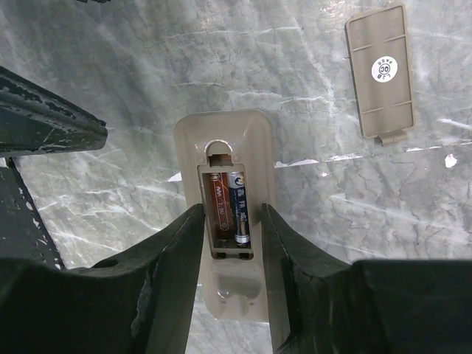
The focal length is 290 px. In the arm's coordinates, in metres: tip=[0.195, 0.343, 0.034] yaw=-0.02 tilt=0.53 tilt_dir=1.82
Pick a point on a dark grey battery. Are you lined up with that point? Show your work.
Dark grey battery: at (237, 184)
Going straight down, the gripper lands at: (231, 209)
Gap right in the picture ≈ 0.003 m
Gap up in the picture ≈ 0.015 m
Picture right, in the arm's axes = (cos(yaw), sin(yaw)) = (cos(-0.02), sin(-0.02)) = (1.000, -0.020)
Picture up, in the arm's axes = (-sin(yaw), cos(yaw)) = (0.020, 1.000)
Move = gap right × picture right + gap up × picture up = 0.003 × (1.000, -0.020) + 0.015 × (0.020, 1.000) = (0.003, 0.015) m
Target = tip + move = (0.195, 0.343) + (0.003, 0.015) = (0.198, 0.358) m
Distance to move = √(0.003² + 0.015²) = 0.015 m
Lined up (within 0.02 m)? 0.015 < 0.02, so yes
